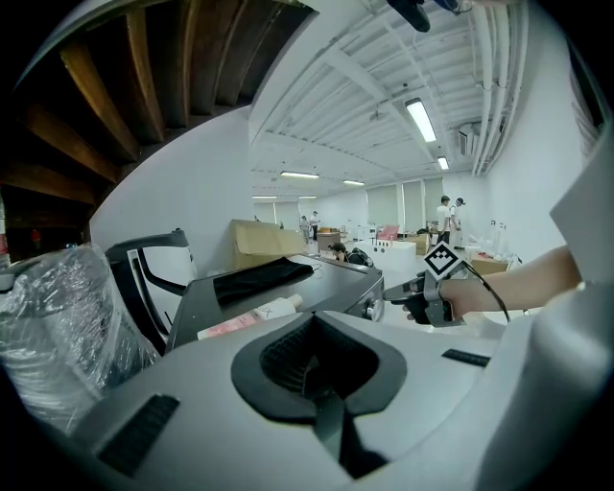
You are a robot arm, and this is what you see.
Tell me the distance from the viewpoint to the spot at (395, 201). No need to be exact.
455 cm

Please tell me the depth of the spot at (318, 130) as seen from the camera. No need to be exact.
209 cm

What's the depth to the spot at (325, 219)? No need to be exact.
549 cm

